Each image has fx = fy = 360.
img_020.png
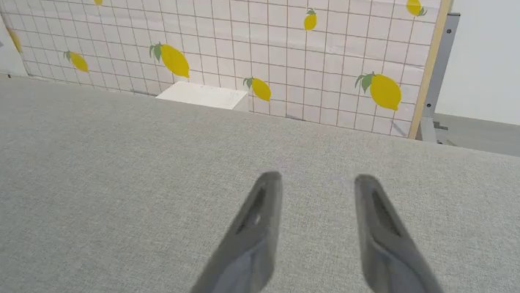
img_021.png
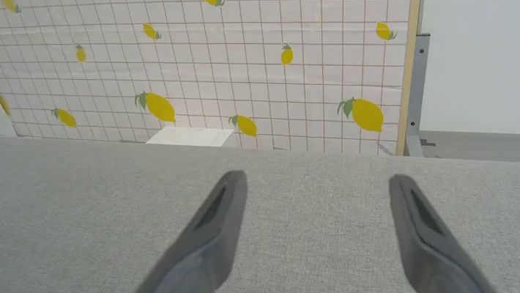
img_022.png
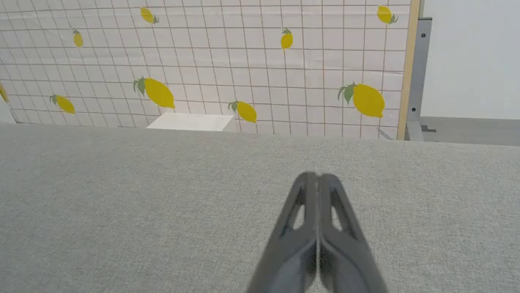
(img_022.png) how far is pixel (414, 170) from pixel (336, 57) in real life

~56.0 centimeters

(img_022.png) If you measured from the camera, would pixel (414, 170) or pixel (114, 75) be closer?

pixel (414, 170)

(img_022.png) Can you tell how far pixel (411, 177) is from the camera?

~34.0 centimeters

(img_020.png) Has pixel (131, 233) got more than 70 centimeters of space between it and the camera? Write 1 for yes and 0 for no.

0

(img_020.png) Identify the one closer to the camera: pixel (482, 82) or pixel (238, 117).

pixel (238, 117)

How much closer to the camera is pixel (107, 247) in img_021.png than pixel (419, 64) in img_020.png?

48.4 centimeters

